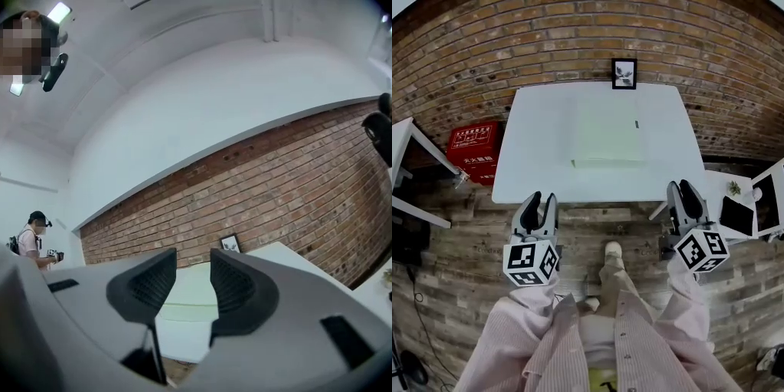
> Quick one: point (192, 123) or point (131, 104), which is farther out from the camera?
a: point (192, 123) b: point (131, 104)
b
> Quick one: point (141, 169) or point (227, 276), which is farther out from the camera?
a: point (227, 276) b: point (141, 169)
b
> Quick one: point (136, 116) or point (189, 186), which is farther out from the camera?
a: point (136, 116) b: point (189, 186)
a
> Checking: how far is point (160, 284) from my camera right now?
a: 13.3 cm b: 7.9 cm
b
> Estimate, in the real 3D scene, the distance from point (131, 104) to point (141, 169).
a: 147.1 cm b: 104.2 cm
b
